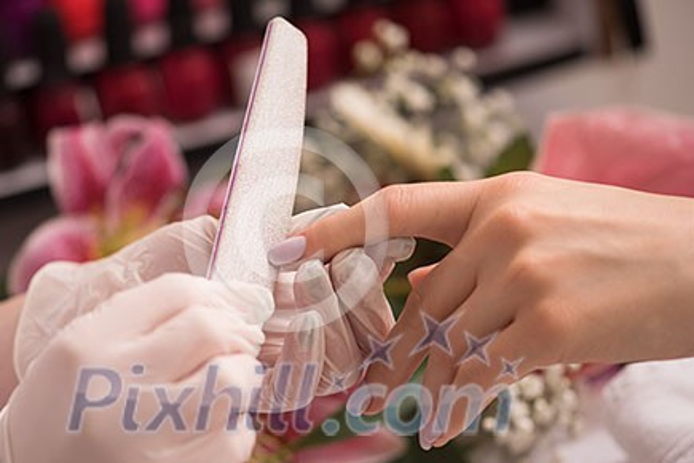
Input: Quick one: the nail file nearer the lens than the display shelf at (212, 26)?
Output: Yes
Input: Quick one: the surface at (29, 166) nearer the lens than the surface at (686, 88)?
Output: Yes
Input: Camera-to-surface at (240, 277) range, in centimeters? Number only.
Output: 57.6
